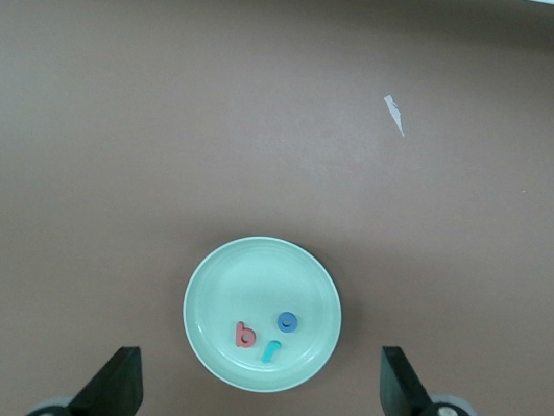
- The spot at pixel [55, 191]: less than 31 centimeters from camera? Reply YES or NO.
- NO.
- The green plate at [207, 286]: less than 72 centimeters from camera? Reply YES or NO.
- YES.
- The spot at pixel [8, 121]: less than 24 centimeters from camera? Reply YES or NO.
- NO.
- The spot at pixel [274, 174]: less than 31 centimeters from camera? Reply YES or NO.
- NO.
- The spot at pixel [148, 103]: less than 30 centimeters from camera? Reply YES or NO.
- NO.
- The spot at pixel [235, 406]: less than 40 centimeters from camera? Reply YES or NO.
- NO.
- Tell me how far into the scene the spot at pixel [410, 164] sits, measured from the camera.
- 50.1 centimeters.
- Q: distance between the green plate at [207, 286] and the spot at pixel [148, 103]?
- 25.2 centimeters.
